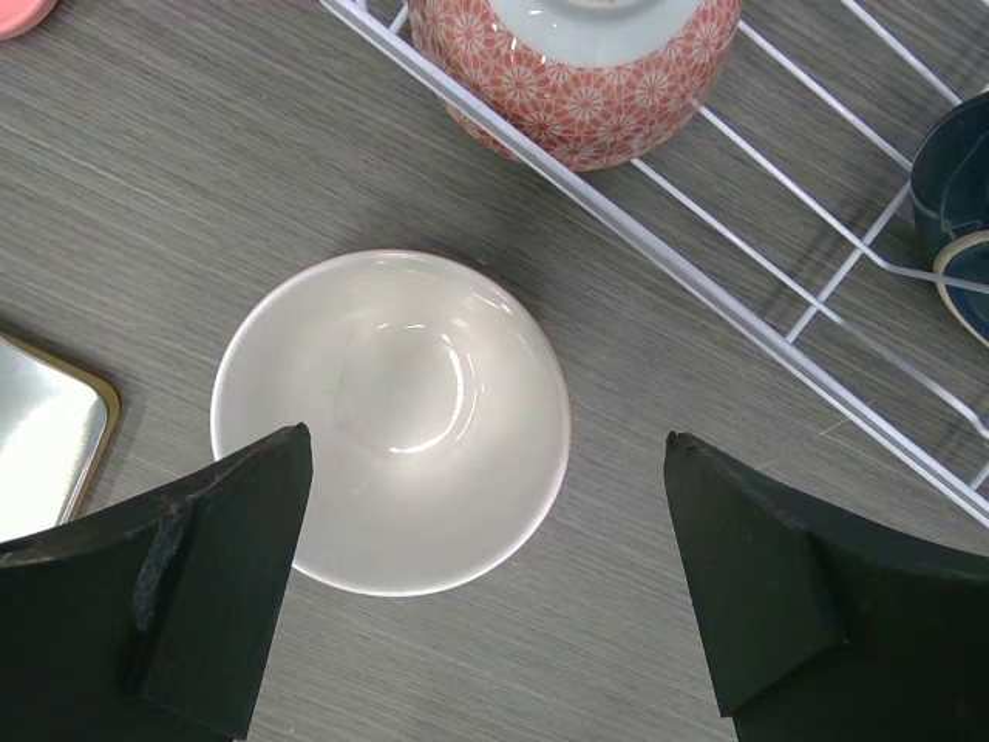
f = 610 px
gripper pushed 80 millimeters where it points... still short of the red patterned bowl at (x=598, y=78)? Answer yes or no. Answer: yes
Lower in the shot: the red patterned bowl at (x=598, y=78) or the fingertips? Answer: the fingertips
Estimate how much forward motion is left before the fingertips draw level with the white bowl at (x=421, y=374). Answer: 77 millimeters
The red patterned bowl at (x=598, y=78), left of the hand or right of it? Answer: right
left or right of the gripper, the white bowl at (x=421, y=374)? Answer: left
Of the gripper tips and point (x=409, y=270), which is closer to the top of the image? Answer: point (x=409, y=270)
